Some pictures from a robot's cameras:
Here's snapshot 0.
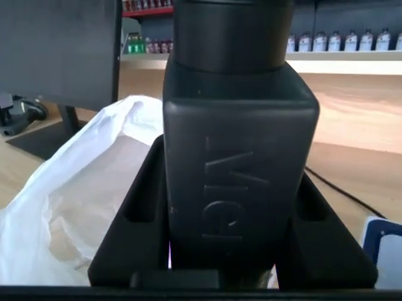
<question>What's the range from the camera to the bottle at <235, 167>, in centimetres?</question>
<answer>6.3</answer>
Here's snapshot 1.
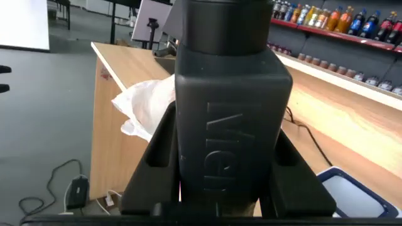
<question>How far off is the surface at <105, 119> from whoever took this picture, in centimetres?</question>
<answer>105.3</answer>
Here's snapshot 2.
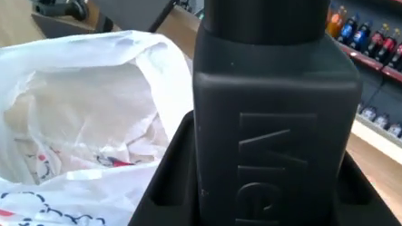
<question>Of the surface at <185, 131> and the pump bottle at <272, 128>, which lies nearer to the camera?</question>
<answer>pump bottle at <272, 128></answer>
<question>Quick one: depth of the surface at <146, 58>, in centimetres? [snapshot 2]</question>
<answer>42.6</answer>
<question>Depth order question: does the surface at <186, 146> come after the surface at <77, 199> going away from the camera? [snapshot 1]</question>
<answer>no</answer>
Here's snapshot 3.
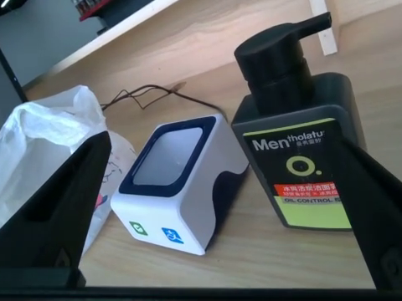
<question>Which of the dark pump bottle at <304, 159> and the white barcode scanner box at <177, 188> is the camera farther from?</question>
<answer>white barcode scanner box</answer>
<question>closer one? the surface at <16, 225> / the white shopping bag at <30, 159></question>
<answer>surface at <16, 225></answer>
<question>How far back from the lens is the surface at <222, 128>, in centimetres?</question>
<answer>24.6</answer>
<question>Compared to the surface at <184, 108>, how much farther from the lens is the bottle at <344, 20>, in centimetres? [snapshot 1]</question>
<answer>134.8</answer>
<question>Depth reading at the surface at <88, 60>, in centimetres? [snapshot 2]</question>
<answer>41.8</answer>
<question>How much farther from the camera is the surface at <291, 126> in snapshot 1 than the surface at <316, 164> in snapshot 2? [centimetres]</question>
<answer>54.6</answer>
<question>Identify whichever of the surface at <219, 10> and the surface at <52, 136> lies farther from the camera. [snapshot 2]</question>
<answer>surface at <52, 136></answer>
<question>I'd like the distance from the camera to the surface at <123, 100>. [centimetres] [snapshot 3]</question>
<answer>76.0</answer>
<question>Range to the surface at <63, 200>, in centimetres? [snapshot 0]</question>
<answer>36.1</answer>
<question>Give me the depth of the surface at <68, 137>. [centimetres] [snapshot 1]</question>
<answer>172.1</answer>
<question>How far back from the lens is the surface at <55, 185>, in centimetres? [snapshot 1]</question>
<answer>133.3</answer>
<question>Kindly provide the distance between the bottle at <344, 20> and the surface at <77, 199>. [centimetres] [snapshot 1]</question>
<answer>212.7</answer>
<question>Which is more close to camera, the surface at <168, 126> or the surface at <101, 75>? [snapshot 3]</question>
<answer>surface at <168, 126></answer>
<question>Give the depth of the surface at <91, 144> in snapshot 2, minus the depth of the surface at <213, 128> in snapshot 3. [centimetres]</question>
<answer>14.6</answer>
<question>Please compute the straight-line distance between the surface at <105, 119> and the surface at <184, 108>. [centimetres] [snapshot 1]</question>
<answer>110.5</answer>
